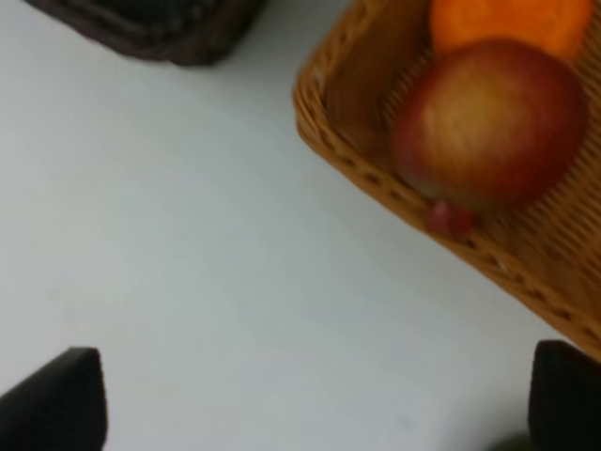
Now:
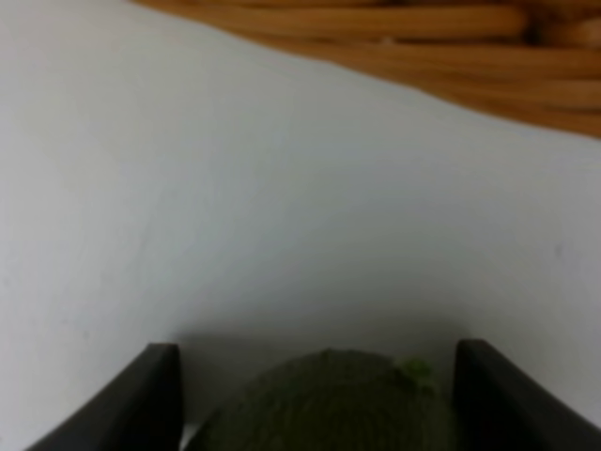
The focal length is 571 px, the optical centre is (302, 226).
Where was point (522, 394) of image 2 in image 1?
on the gripper
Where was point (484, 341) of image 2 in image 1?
on the gripper
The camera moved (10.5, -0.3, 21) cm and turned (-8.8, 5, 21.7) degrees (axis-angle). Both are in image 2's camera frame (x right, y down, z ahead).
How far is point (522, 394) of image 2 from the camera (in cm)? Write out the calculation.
In image 1: it moves with the camera, so can't triangulate
Depth by eye ≈ 9.3 cm
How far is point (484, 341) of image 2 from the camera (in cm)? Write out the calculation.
In image 1: it moves with the camera, so can't triangulate
Depth by eye ≈ 11.6 cm
